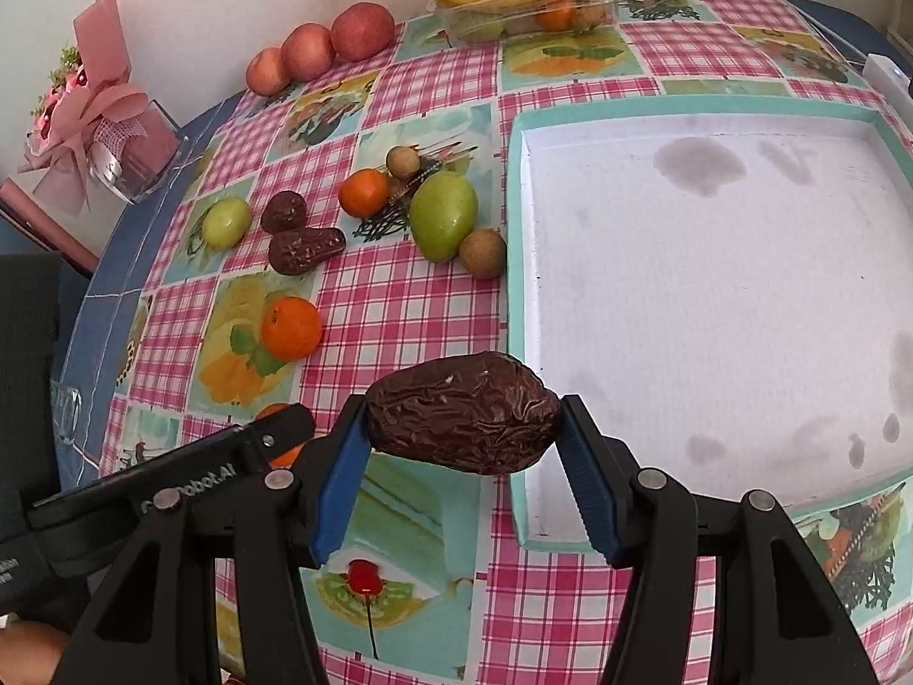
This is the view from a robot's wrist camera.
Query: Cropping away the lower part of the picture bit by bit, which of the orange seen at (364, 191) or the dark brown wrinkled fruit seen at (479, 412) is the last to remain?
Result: the orange
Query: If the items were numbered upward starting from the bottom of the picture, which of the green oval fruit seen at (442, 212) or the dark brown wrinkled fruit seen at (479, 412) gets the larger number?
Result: the green oval fruit
